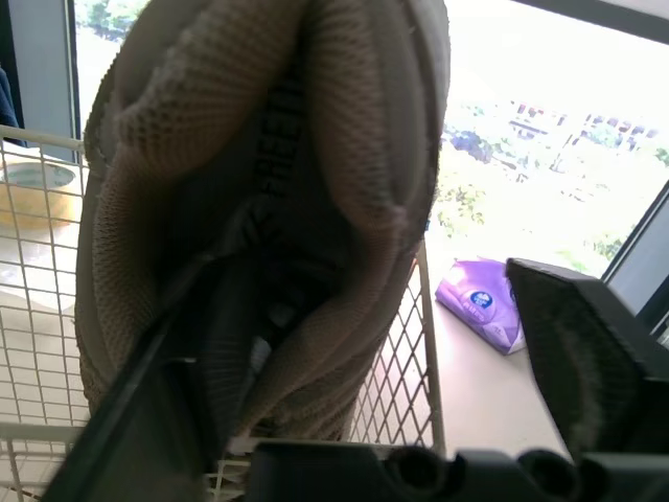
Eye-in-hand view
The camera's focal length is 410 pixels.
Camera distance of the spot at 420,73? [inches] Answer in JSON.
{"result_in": 2.5}
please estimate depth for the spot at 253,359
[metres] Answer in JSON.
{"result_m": 0.084}
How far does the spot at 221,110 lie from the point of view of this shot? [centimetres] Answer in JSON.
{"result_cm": 6.3}
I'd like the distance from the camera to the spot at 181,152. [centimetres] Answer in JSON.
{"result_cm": 6.4}
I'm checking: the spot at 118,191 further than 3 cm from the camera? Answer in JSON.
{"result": true}
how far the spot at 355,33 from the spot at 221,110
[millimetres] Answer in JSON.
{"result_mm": 23}
